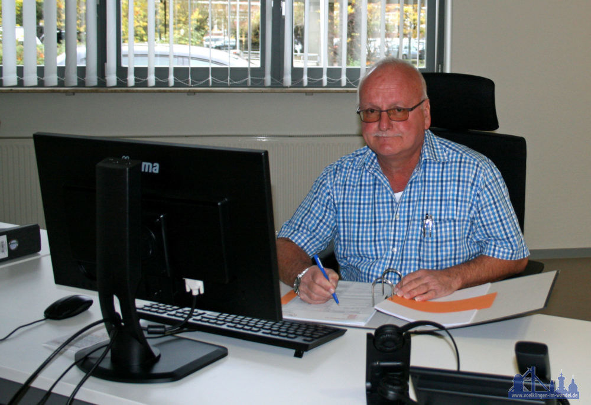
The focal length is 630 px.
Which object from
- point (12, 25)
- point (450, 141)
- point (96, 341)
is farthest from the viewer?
point (12, 25)

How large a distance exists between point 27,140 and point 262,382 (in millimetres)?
3119

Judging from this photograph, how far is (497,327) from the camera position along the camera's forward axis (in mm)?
1320

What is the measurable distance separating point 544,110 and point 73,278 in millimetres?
3432

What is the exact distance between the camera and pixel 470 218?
5.97 ft

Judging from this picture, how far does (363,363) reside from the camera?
1159mm

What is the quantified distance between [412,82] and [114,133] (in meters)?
2.44

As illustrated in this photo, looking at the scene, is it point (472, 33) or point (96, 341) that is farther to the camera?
point (472, 33)

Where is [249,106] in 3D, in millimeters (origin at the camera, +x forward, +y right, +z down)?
(3854, -280, -586)

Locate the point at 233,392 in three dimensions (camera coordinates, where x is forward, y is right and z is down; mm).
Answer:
(1052, -103, 318)

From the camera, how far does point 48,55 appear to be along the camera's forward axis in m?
3.61

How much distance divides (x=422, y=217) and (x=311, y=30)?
2.22m

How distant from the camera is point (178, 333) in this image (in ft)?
4.28

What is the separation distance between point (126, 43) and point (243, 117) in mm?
801

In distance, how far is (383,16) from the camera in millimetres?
3758

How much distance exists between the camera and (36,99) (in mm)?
3742

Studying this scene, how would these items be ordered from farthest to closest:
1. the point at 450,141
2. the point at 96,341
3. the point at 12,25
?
the point at 12,25, the point at 450,141, the point at 96,341

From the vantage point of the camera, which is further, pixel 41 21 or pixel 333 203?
pixel 41 21

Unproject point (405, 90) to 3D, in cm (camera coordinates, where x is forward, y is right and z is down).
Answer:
(180, 31, -32)

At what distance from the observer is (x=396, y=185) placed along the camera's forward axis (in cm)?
191

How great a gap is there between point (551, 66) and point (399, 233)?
2627 mm

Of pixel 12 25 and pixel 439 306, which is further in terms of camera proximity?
pixel 12 25

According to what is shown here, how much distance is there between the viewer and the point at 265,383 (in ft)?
3.56
